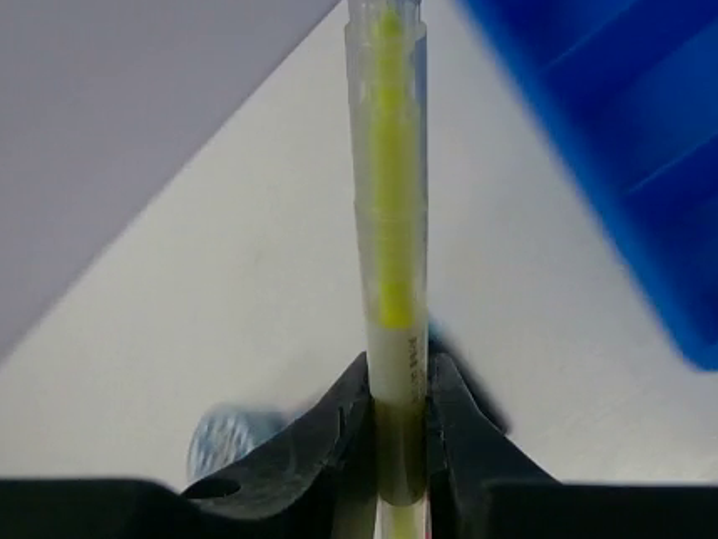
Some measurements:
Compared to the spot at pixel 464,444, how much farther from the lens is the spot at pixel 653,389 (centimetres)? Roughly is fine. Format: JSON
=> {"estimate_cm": 22}
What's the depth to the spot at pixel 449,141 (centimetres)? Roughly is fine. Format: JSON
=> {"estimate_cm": 43}
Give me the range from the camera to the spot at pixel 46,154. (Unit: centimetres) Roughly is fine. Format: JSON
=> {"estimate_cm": 57}
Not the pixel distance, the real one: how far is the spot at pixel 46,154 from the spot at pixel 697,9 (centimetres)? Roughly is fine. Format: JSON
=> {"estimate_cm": 50}
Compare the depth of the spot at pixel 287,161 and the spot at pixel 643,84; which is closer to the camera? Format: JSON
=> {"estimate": "spot at pixel 643,84"}
